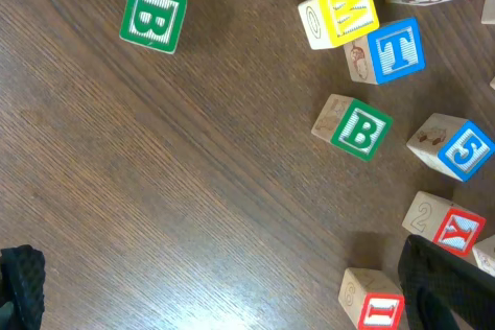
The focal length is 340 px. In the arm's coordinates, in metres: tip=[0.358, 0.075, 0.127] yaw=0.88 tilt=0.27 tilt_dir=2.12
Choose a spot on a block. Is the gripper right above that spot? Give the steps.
Block: pixel (451, 145)
Where the gripper would land: (191, 151)
Offset right in the picture ~ 0.162 m
Offset up in the picture ~ 0.009 m
Picture right, in the arm's axes = (cos(yaw), sin(yaw)) = (cos(0.88), sin(0.88)) = (0.637, 0.771)
Picture up, in the arm's axes = (-sin(yaw), cos(yaw)) = (-0.771, 0.637)
Move = offset right * picture right + offset up * picture up = 0.162 * (0.637, 0.771) + 0.009 * (-0.771, 0.637) = (0.096, 0.131) m
Target = tip + move = (0.358, 0.075) + (0.096, 0.131) = (0.454, 0.206) m
Length of the move = sqrt(0.096**2 + 0.131**2) = 0.162 m
Lined up (within 0.02 m)? 0.162 >= 0.02, so no
